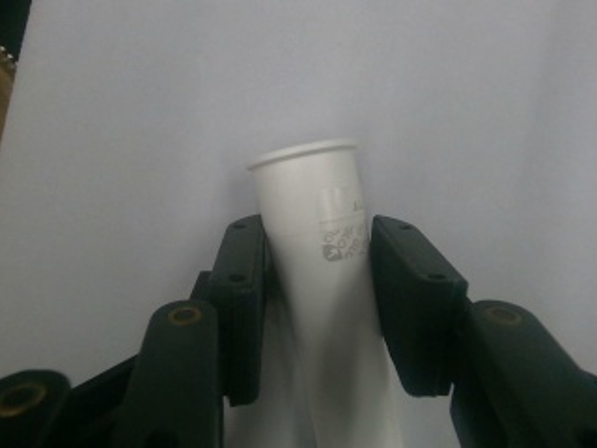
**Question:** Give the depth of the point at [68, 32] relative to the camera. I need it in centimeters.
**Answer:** 10.5 centimeters

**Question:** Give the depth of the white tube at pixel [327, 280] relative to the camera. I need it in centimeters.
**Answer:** 8.4 centimeters

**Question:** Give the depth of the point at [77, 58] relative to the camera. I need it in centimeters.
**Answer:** 10.5 centimeters

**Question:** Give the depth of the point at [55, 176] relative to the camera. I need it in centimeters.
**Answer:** 10.5 centimeters

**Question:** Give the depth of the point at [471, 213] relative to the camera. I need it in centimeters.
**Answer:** 11.4 centimeters

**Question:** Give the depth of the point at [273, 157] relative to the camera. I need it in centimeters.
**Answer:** 8.2 centimeters

